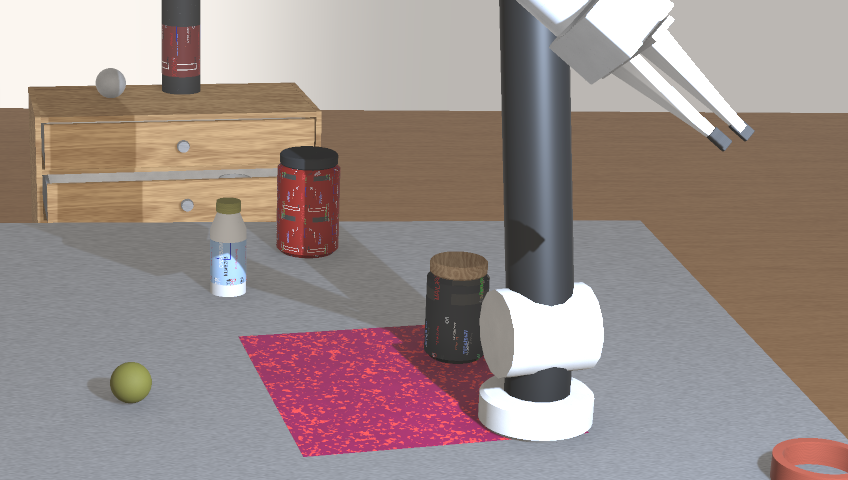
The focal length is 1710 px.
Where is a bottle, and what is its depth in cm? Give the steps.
Position in the image: (228, 249)
Edge pixels: (228, 197), (228, 296)
Span in pixels = 296 - 197 = 99 px
True span ≈ 12.3 cm
Distance from the camera = focal length * true span / span in pixels = 1710 * 12.3 / 99 = 212.5 cm
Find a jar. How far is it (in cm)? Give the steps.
Position in the image: (455, 306)
Edge pixels: (452, 363), (460, 251)
Span in pixels = sqrt((460 - 452)^2 + (363 - 251)^2) = 112 px
True span ≈ 12.5 cm
Distance from the camera = focal length * true span / span in pixels = 1710 * 12.5 / 112 = 190.8 cm
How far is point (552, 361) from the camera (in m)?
1.702
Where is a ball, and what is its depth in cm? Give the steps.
Position in the image: (130, 382)
Edge pixels: (110, 382), (151, 382)
Span in pixels = 151 - 110 = 41 px
True span ≈ 4.1 cm
Distance from the camera = focal length * true span / span in pixels = 1710 * 4.1 / 41 = 171.0 cm
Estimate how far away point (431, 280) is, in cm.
189.5
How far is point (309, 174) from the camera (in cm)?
222.5
